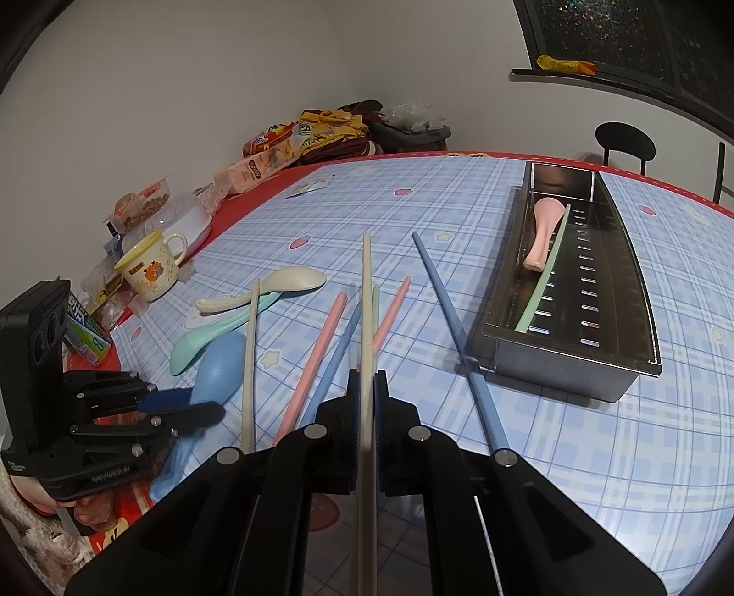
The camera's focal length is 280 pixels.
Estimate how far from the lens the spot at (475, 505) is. 5 cm
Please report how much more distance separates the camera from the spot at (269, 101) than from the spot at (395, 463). 72 cm
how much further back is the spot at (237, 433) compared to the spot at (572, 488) 8 cm
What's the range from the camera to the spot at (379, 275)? 24 cm
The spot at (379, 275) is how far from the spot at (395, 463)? 19 cm
